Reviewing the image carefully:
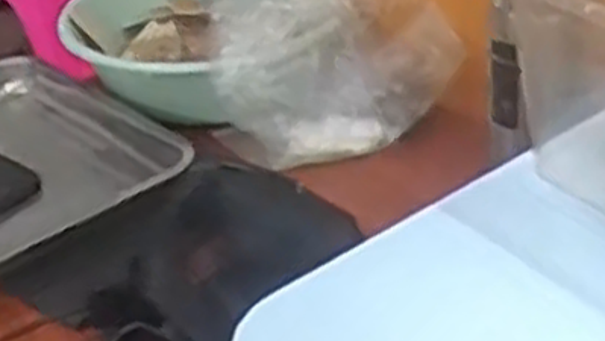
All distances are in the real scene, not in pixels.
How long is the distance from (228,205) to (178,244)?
0.170ft

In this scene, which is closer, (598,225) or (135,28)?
(598,225)

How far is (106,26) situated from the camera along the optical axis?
46.29 inches

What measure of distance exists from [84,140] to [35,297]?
26.8cm

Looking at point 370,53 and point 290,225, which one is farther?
point 370,53

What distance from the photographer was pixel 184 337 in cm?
79.2

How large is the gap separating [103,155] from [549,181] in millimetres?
607

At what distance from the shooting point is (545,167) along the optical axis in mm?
630

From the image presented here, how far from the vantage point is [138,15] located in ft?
3.852

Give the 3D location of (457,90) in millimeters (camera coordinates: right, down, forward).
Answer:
(156, -81, 1054)

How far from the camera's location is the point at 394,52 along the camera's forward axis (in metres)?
1.061

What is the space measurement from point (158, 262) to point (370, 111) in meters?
0.313

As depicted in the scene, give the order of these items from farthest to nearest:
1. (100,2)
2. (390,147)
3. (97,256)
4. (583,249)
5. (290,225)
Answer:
(100,2) > (390,147) > (97,256) > (290,225) > (583,249)

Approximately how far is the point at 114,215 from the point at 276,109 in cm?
20.9

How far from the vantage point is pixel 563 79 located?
862 millimetres

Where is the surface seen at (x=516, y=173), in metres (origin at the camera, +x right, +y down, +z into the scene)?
(0.129, 0.002, 0.630)

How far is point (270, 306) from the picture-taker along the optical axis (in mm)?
557

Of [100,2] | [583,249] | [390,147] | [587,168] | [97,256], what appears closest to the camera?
[583,249]

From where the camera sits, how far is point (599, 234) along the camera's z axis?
0.573m

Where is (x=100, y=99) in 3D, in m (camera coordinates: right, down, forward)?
(-0.227, -0.080, 1.195)

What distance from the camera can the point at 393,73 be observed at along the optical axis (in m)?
1.068

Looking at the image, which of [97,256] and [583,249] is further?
[97,256]

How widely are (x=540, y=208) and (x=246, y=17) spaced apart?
0.493 metres
